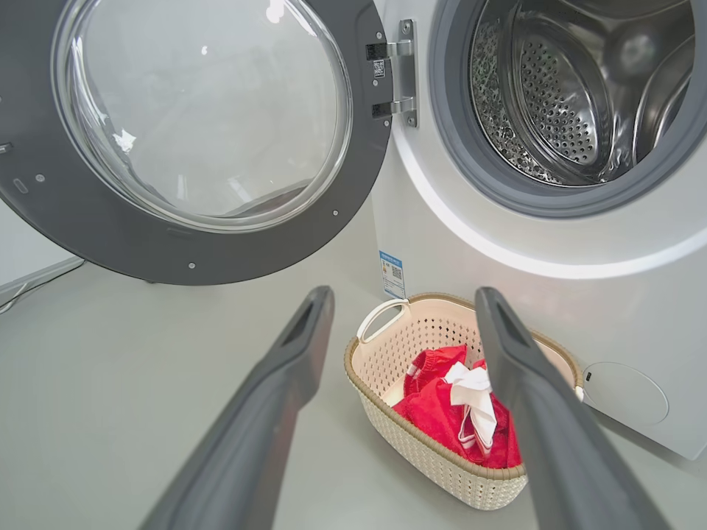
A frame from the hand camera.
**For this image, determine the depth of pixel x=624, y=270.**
~0.378 m.

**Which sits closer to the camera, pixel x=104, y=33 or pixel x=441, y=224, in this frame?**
Pixel x=104, y=33.

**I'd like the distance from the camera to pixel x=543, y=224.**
~0.447 m.

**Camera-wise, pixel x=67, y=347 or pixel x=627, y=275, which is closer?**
Pixel x=627, y=275.

